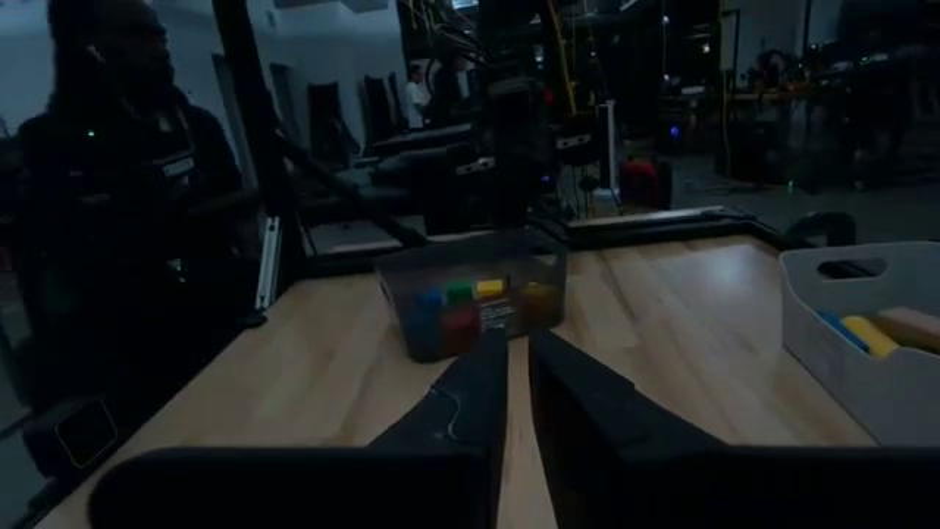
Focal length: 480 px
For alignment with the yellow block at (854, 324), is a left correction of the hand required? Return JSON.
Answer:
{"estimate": false}
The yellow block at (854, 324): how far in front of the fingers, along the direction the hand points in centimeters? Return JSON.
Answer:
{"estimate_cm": 25.1}
